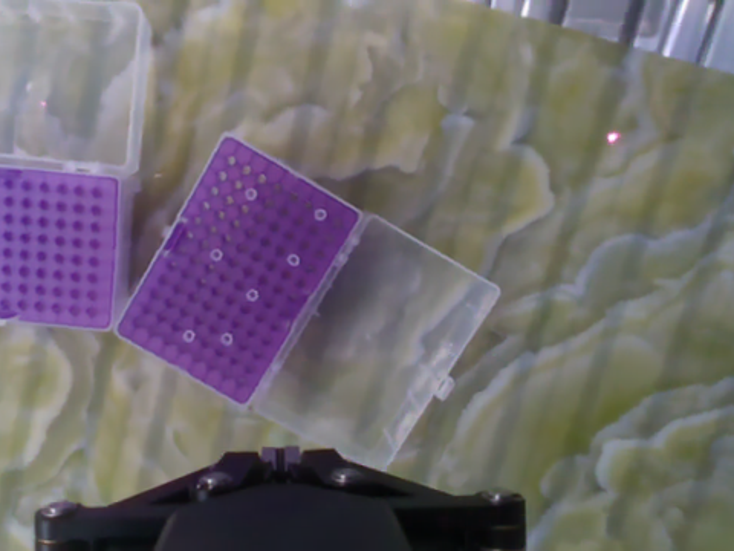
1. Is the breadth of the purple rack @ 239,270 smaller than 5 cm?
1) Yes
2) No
2
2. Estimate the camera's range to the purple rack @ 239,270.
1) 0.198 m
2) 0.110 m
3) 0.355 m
3
